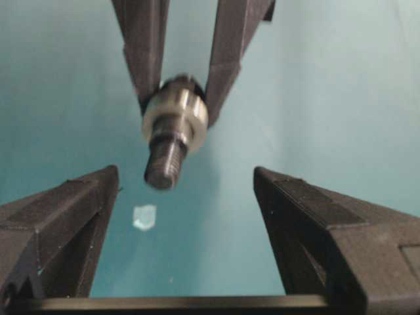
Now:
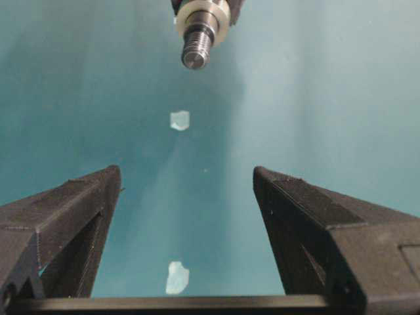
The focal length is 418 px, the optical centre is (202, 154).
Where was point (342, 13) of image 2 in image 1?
[333, 93]
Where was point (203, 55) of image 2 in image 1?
[172, 174]
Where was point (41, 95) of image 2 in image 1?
out of view
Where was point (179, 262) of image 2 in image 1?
out of view
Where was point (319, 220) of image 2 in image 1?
on the gripper
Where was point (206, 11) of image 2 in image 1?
[178, 116]
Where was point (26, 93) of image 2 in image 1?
out of view
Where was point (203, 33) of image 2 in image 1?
[173, 145]
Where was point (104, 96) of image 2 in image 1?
[53, 183]
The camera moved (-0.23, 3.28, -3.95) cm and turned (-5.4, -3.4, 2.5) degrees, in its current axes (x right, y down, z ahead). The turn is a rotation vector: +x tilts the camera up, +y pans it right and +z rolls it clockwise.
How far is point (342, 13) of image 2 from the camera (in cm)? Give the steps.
Same point in image 1: (333, 93)
Lens distortion: small
Corrected for the turn = (333, 93) rotated by (5.4, 3.4, -2.5) degrees = (360, 44)
Parallax in y = 44 - 13 = 31 px
Pixels from centre = 44 - 154 = -110 px
Depth = (focal length * move down - pixels from centre * move ahead) / parallax = (418 * 3.28 - (-110) * (-3.95)) / 31 = (1371.04 - 434.5) / 31 = 936.54 / 31 = 30.2 cm
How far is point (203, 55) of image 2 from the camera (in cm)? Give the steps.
Same point in image 1: (172, 174)
Lens distortion: small
Corrected for the turn = (172, 174) rotated by (5.4, 3.4, -2.5) degrees = (197, 135)
Parallax in y = 135 - 55 = 80 px
Pixels from centre = 135 - 154 = -19 px
Depth = (focal length * move down - pixels from centre * move ahead) / parallax = (418 * 3.28 - (-19) * (-3.95)) / 80 = (1371.04 - 75.05) / 80 = 1295.99 / 80 = 16.2 cm
